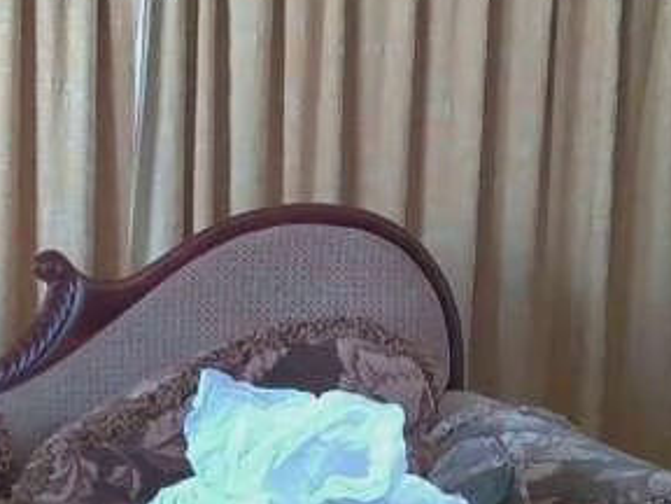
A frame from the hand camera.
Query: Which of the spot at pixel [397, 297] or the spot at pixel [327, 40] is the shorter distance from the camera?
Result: spot at pixel [397, 297]
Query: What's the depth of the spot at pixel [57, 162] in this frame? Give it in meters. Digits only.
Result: 2.20
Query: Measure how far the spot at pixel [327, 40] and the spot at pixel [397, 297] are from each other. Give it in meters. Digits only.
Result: 0.88
